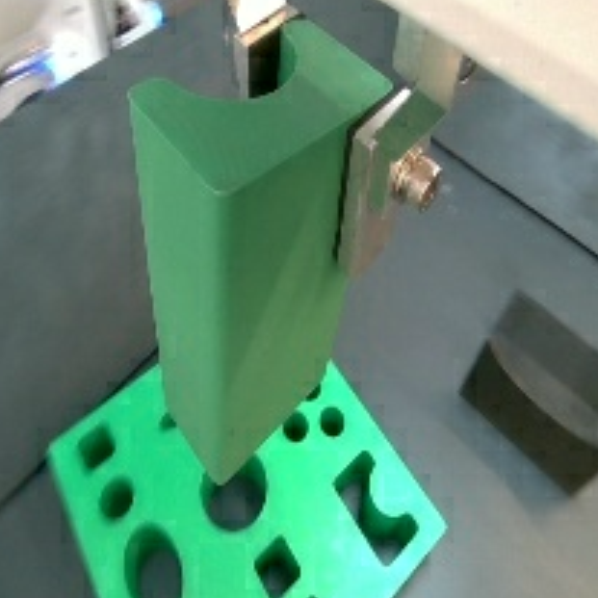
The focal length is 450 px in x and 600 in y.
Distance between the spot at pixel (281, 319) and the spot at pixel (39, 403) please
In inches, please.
Roughly 13.3 in
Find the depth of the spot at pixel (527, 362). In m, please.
Roughly 0.479 m
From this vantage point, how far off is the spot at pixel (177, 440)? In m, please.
Roughly 0.371 m
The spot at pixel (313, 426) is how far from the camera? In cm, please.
Roughly 38.6 cm
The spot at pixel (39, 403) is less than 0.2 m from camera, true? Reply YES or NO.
NO
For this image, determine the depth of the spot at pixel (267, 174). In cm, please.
Roughly 10.7 cm
